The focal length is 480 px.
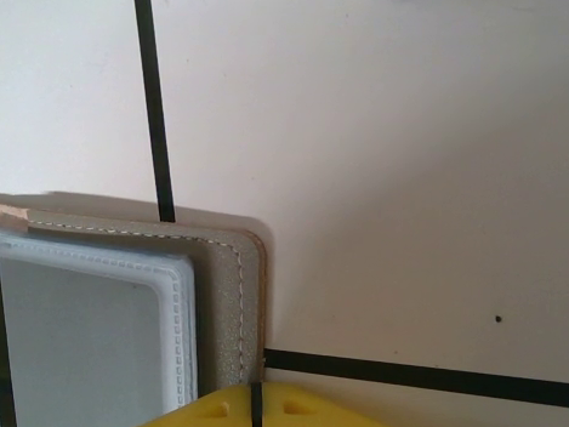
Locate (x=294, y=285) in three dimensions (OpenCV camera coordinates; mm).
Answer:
(2, 13, 88)

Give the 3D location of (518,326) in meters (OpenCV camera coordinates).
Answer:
(0.036, 0.017, 0.075)

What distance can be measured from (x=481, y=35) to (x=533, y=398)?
0.181 feet

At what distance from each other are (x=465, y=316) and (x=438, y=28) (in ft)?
0.145

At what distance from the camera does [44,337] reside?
10.2cm

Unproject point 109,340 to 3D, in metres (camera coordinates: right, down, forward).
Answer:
(-0.036, 0.026, 0.095)

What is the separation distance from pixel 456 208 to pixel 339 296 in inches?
0.98

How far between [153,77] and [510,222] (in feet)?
0.225

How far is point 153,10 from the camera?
0.091m

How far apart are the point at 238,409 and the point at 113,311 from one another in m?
0.034

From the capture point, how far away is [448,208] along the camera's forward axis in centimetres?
7.6

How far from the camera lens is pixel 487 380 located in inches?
3.06

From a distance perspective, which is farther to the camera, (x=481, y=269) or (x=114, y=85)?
(x=114, y=85)

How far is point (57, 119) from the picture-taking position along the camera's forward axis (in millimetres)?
105

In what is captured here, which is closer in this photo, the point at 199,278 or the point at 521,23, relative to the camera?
the point at 521,23

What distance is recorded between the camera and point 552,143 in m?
0.070

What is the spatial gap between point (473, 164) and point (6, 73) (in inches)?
4.08

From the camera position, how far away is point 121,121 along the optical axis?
3.86 inches

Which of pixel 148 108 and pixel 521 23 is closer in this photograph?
pixel 521 23

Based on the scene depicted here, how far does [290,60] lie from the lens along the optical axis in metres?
0.082

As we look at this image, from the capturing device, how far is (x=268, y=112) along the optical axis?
0.280 ft
